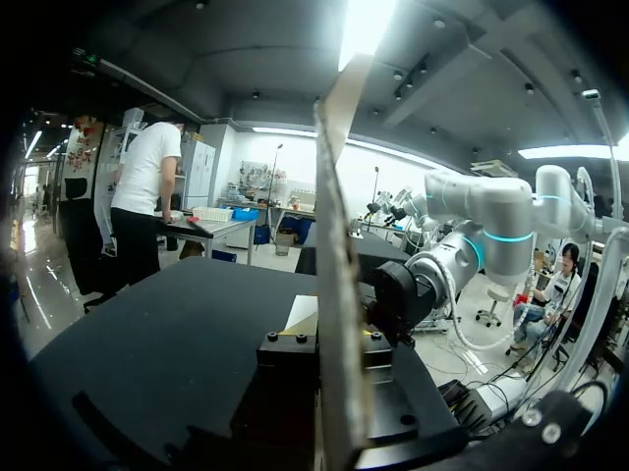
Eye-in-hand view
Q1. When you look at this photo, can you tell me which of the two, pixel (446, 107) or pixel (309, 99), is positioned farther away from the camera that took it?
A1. Looks like pixel (309, 99).

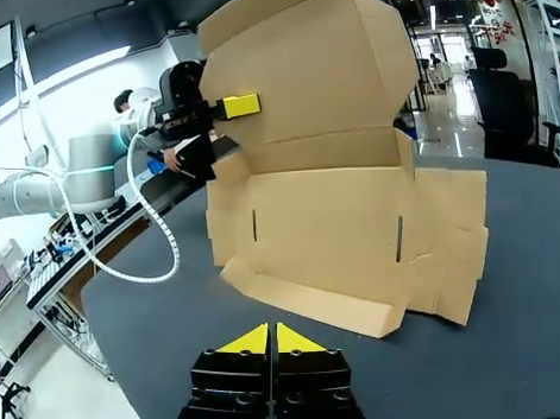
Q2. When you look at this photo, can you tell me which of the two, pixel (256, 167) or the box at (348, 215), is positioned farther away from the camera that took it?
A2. Looks like pixel (256, 167).

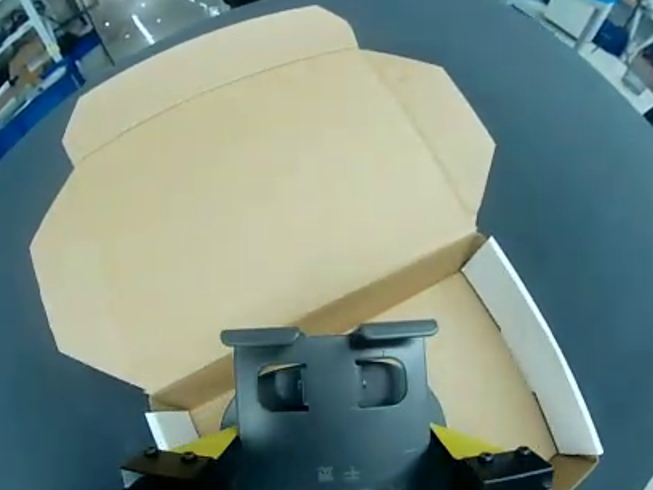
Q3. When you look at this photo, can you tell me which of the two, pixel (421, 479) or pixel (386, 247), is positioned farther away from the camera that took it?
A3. Looks like pixel (386, 247).

